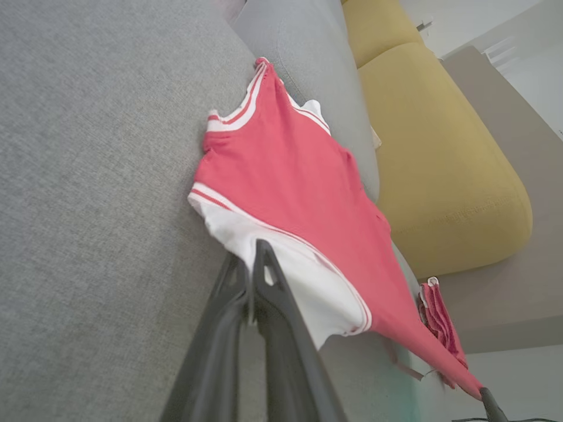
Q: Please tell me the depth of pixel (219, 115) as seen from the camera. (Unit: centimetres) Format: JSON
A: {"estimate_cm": 24.2}
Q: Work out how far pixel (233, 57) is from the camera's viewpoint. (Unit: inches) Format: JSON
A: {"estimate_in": 12.4}
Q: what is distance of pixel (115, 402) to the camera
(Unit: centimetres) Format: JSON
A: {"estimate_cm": 11.8}
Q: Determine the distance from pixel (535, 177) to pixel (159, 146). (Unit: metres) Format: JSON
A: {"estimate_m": 1.279}
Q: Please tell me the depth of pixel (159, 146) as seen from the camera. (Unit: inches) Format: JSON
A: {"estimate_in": 7.0}
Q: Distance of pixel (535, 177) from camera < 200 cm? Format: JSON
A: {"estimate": true}
